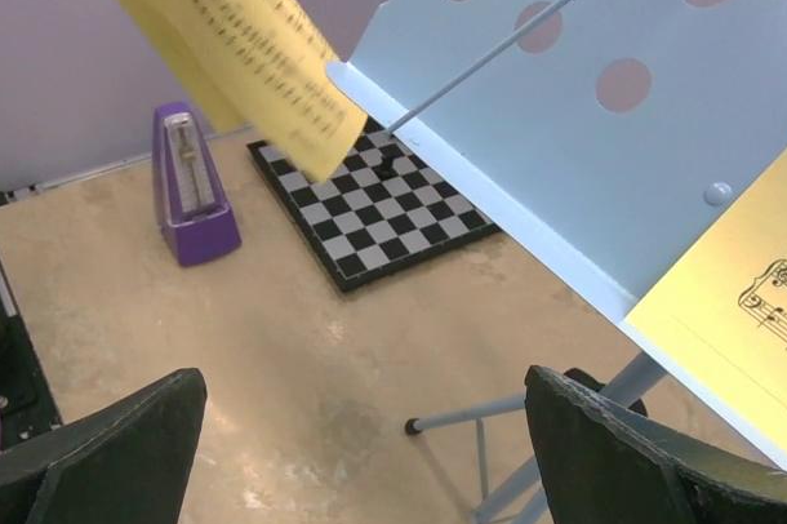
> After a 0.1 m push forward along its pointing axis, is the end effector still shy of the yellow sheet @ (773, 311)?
No
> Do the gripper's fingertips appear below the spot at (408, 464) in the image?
No.
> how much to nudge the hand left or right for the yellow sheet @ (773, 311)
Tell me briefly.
From here, 0.143 m right.
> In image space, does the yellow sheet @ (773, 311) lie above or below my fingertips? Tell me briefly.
The yellow sheet @ (773, 311) appears above the fingertips in the camera image.
